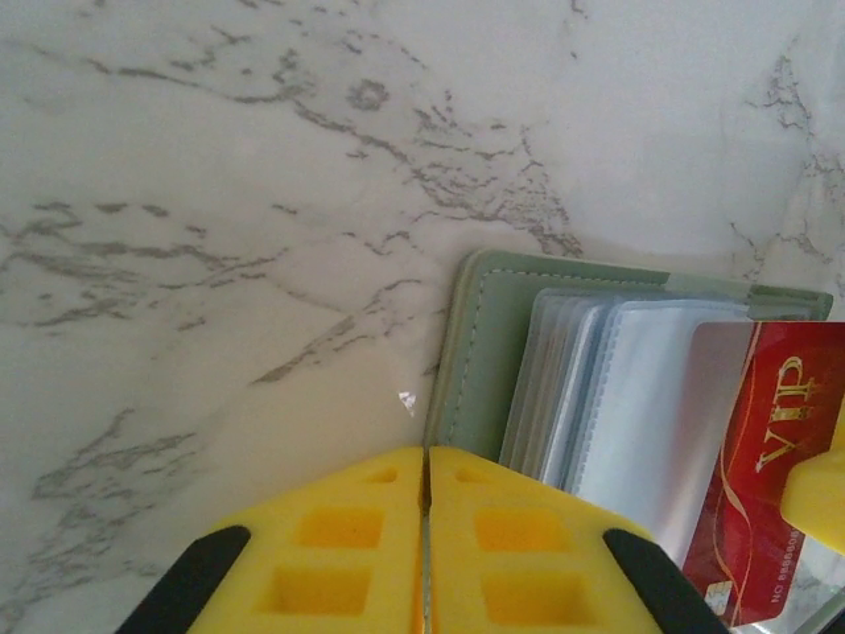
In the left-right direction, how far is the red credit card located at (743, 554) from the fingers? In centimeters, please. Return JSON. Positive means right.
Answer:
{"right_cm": 8.1}
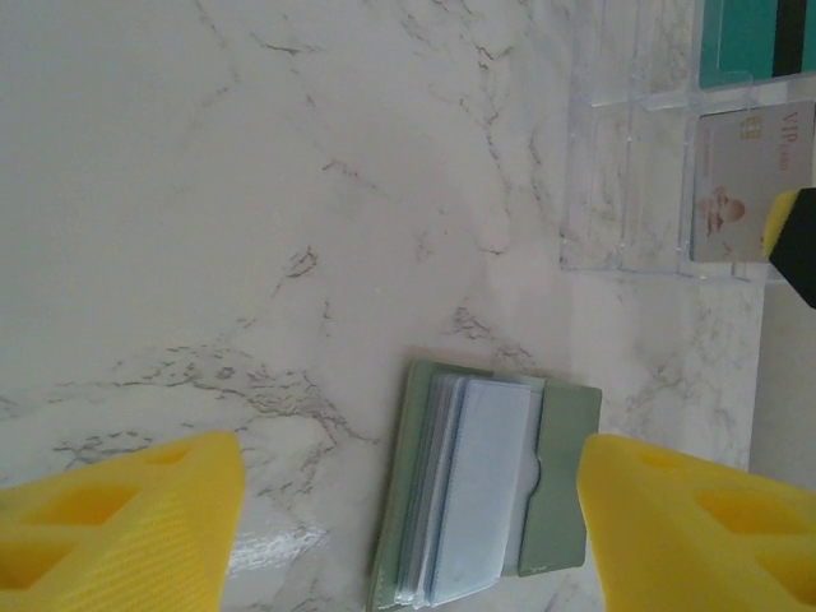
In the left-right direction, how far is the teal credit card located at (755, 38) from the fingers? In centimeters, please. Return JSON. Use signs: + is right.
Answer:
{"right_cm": 18.8}
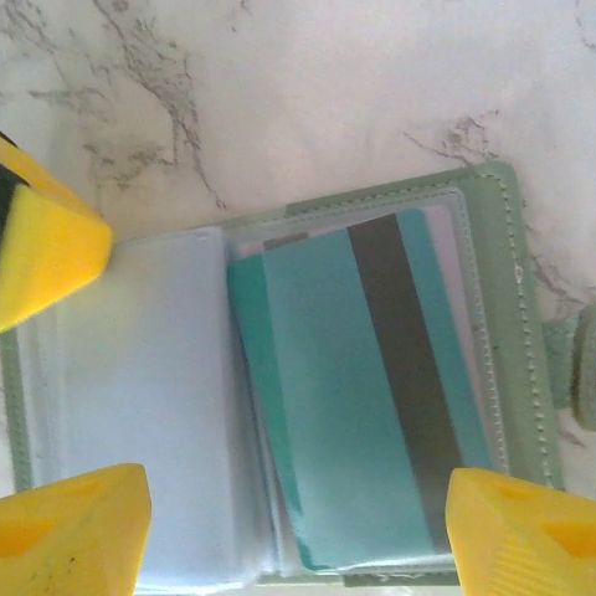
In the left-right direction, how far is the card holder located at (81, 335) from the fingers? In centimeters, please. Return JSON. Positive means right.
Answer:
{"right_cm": -6.2}
